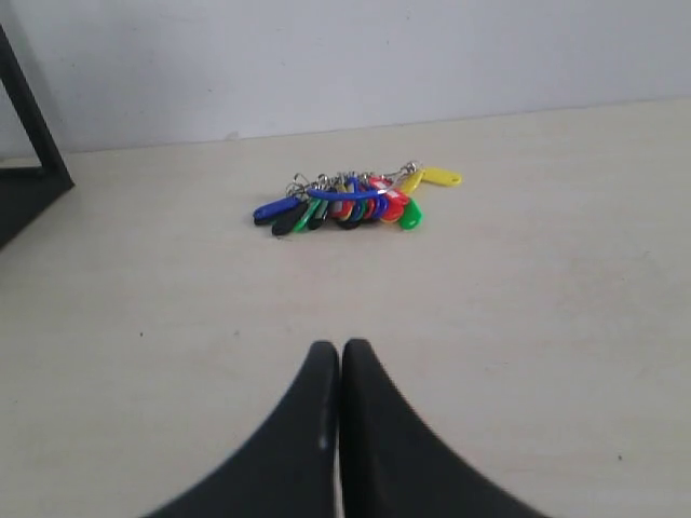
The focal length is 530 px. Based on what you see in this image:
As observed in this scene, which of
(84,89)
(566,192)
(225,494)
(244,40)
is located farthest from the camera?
(84,89)

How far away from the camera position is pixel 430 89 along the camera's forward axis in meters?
0.643

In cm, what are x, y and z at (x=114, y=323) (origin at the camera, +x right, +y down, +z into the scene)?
(-18.2, 6.8, 42.6)

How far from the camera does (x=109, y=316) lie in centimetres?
43.3

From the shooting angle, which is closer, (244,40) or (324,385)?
(324,385)

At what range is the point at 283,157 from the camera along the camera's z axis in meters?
0.642

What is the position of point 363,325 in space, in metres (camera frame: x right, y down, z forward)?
(0.014, 0.064, 0.388)

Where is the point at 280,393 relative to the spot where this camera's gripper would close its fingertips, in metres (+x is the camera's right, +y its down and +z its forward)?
(-0.041, 0.069, 0.225)

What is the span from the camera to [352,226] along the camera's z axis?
49.0 centimetres

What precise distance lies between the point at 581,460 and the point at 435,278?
0.553ft

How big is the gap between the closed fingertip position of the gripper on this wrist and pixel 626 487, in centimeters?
22.5

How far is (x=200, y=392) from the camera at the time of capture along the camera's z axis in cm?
35.6

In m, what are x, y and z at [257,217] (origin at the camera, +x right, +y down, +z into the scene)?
(-0.084, -0.019, 0.516)

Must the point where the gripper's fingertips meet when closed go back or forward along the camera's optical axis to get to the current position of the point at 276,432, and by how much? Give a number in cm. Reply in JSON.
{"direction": "back", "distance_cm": 4.1}

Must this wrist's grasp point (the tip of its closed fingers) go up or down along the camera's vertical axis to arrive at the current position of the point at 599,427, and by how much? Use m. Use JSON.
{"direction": "down", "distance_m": 0.073}

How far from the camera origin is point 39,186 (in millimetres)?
617

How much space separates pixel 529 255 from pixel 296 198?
22.4 centimetres

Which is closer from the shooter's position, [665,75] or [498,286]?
[498,286]

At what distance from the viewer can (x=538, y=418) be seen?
1.007 feet

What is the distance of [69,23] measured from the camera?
0.629 metres

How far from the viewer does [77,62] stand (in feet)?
2.159

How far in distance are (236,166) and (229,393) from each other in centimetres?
34.5

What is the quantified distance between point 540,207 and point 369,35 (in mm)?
283

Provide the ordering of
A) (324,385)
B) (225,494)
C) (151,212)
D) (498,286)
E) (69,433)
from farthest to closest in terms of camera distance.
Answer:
(151,212) → (498,286) → (69,433) → (324,385) → (225,494)

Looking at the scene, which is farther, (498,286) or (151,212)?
(151,212)

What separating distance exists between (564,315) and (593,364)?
44 millimetres

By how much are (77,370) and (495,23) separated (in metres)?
0.531
